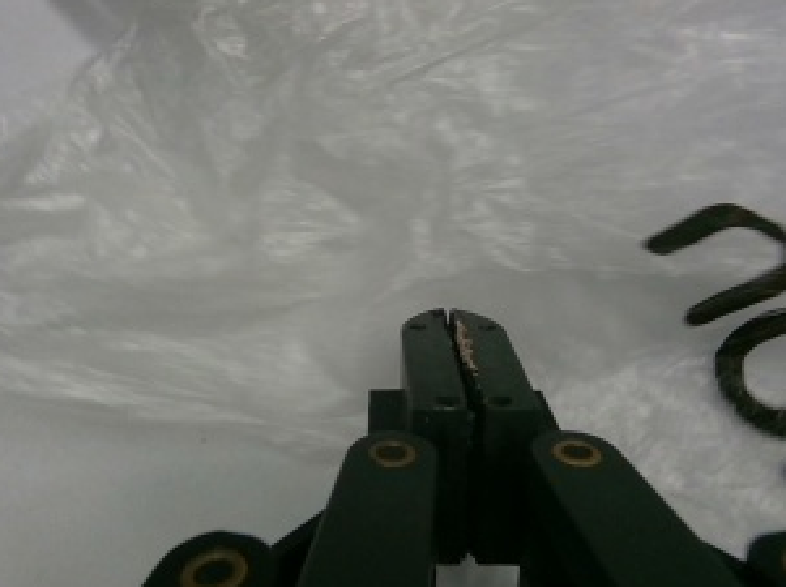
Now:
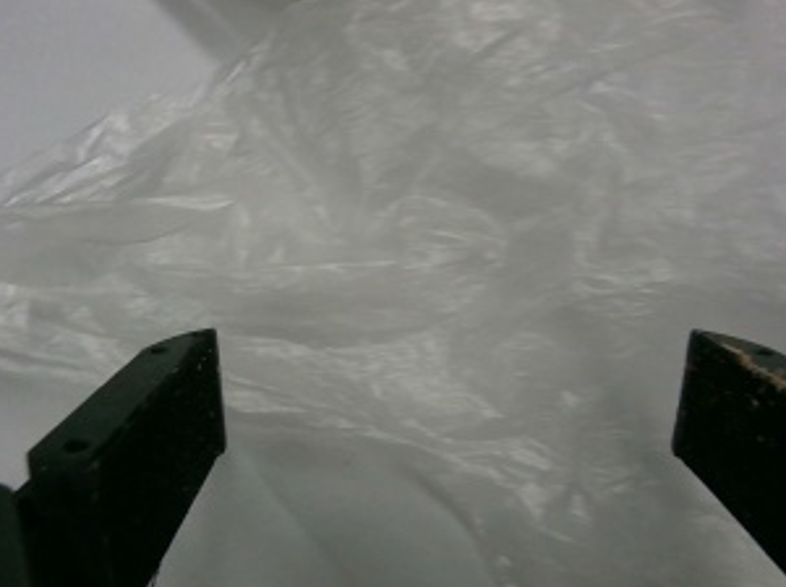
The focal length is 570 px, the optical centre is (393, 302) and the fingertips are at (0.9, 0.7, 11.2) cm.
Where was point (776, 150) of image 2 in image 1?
[615, 130]
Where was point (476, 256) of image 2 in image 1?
[326, 244]
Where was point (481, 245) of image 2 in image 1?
[330, 233]
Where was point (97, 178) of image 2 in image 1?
out of view
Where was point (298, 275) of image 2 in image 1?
[159, 270]
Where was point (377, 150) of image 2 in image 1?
[231, 142]
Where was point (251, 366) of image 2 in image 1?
[115, 360]
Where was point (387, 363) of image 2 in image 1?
[243, 350]
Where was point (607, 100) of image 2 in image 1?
[444, 86]
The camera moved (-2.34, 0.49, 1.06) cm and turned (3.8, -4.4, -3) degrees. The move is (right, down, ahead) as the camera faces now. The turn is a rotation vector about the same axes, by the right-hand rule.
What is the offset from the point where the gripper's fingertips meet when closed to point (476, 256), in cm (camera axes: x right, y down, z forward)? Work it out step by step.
In image 1: (326, 244)
Lens distortion: small
With the camera's turn undone = (326, 244) rotated by (-3.8, 4.4, 3) degrees = (372, 280)
Disparity in x = 372 - 476 = -104 px
Pixels from centre = 372 - 393 = -21 px
Depth = (focal length * move right - pixels from centre * move ahead) / disparity = (570 * (-2.34) - (-21) * 1.06) / (-104) = (-1333.8 - (-22.26)) / (-104) = -1311.54 / (-104) = 12.6 cm
Right of the camera = (x - centre x) * depth / focal length = (476 - 393) * 12.6 / 570 = 1.8 cm
Down from the camera = (y - centre y) * depth / focal length = (256 - 302) * 12.6 / 570 = -1.0 cm
Offset = (right, down, depth) - fingertips = (1.8, -1.0, 12.6) - (0.9, 0.7, 11.2) = (0.9, -1.7, 1.4) cm
Between the fingers? no
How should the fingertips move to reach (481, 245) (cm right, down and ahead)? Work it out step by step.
In image 1: (330, 233)
Lens distortion: small
With the camera's turn undone = (330, 233) rotated by (-3.8, 4.4, 3) degrees = (377, 269)
Disparity in x = 377 - 481 = -104 px
Pixels from centre = 377 - 393 = -16 px
Depth = (focal length * move right - pixels from centre * move ahead) / disparity = (570 * (-2.34) - (-16) * 1.06) / (-104) = (-1333.8 - (-16.96)) / (-104) = -1316.84 / (-104) = 12.7 cm
Right of the camera = (x - centre x) * depth / focal length = (481 - 393) * 12.7 / 570 = 2.0 cm
Down from the camera = (y - centre y) * depth / focal length = (245 - 302) * 12.7 / 570 = -1.3 cm
Offset = (right, down, depth) - fingertips = (2.0, -1.3, 12.7) - (0.9, 0.7, 11.2) = (1.1, -2.0, 1.5) cm
Between the fingers? no
